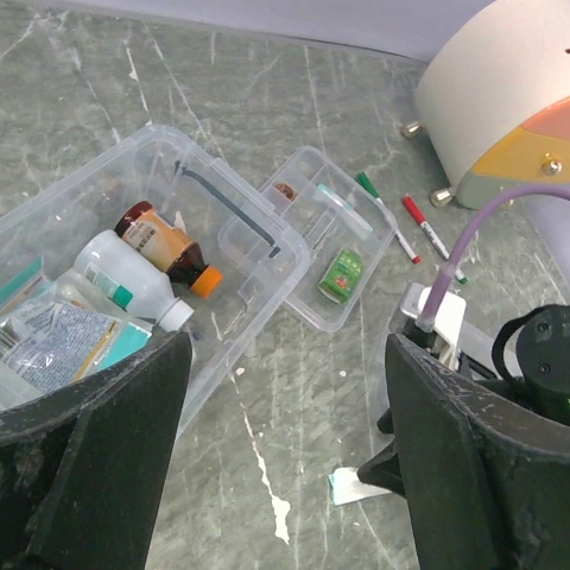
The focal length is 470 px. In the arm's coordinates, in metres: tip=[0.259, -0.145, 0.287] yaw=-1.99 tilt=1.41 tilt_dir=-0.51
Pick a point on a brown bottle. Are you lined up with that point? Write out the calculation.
Brown bottle: pixel (157, 240)
Going straight down, the gripper lands at: (149, 466)
Offset right in the picture ≈ -0.031 m
Offset up in the picture ≈ 0.179 m
Picture right, in the arm's axes = (cos(yaw), sin(yaw)) = (cos(-1.99), sin(-1.99)) = (-0.407, -0.913)
Picture up, in the arm's axes = (-sin(yaw), cos(yaw)) = (0.913, -0.407)
Move = offset right × picture right + offset up × picture up = -0.031 × (-0.407, -0.913) + 0.179 × (0.913, -0.407) = (0.176, -0.045) m
New position = tip + move = (0.259, -0.145) + (0.176, -0.045) = (0.435, -0.190) m
Length of the move = √(0.176² + (-0.045)²) = 0.182 m
Lined up (within 0.02 m)? 0.182 ≥ 0.02, so no
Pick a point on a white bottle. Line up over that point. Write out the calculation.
White bottle: pixel (109, 264)
Going straight down, the gripper lands at: (149, 466)
Offset right in the picture ≈ -0.064 m
Offset up in the picture ≈ 0.144 m
Picture right, in the arm's axes = (cos(yaw), sin(yaw)) = (cos(-1.99), sin(-1.99)) = (-0.407, -0.913)
Picture up, in the arm's axes = (-sin(yaw), cos(yaw)) = (0.913, -0.407)
Move = offset right × picture right + offset up × picture up = -0.064 × (-0.407, -0.913) + 0.144 × (0.913, -0.407) = (0.158, 0.000) m
New position = tip + move = (0.259, -0.145) + (0.158, 0.000) = (0.417, -0.145) m
Length of the move = √(0.158² + 0.000²) = 0.158 m
Lined up before the move (within 0.02 m)? 0.158 ≥ 0.02, so no
